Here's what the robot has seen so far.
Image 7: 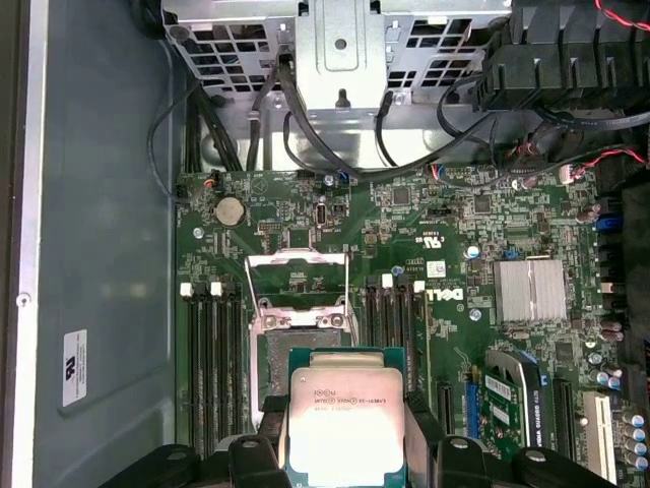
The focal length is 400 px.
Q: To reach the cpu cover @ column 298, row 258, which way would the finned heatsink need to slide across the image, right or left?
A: left
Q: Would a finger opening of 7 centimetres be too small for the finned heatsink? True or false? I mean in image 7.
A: false
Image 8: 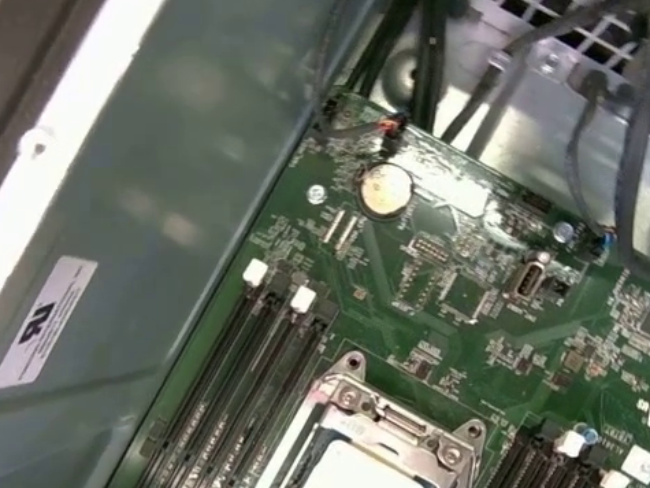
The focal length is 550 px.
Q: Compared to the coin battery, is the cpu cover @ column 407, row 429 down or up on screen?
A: down
